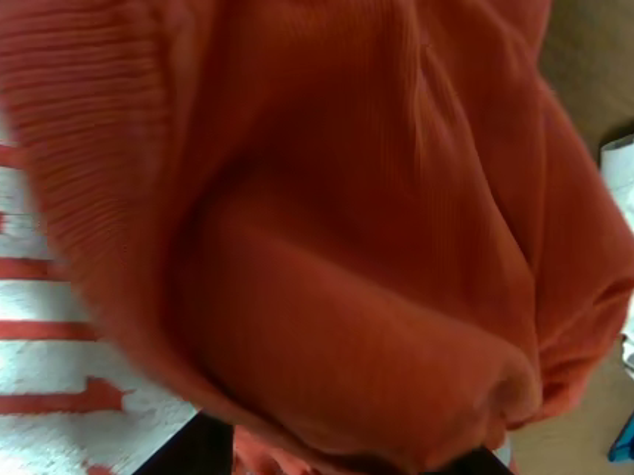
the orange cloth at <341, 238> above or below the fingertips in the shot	Above.
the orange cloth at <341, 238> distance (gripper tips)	4.0 centimeters.
